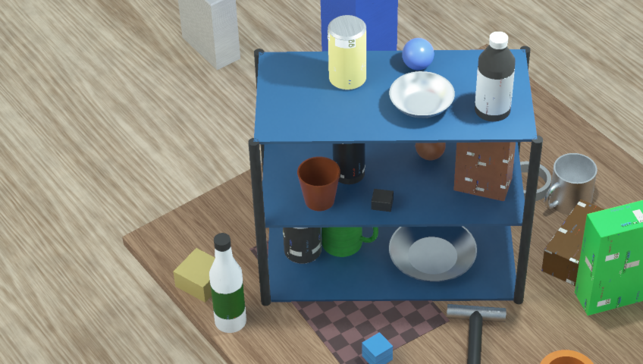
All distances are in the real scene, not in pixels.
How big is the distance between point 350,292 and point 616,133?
189.4cm

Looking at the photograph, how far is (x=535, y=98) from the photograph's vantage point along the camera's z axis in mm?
3175

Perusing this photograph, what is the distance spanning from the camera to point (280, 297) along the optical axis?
9.159 ft

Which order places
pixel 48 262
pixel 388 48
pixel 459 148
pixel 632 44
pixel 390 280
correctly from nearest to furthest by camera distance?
pixel 459 148, pixel 390 280, pixel 48 262, pixel 388 48, pixel 632 44

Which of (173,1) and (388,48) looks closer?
(388,48)

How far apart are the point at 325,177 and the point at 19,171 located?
1953 millimetres

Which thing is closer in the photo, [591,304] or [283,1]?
[591,304]

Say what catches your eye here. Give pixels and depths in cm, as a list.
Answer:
- cup [318, 182]: 268.1 cm
- mug [571, 182]: 286.9 cm

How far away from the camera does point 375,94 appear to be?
8.403ft

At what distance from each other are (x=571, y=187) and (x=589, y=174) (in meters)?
0.080

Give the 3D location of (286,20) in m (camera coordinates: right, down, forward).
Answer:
(-0.118, -0.538, 4.862)

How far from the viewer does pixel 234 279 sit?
2.645 meters

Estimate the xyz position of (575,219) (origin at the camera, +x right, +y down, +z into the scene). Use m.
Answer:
(0.494, 0.073, 2.836)

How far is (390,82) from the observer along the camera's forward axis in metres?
2.583

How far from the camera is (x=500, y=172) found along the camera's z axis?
2.615m

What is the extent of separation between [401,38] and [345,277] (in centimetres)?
208.1

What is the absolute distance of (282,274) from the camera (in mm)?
2832

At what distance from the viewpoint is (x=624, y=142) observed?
4425mm
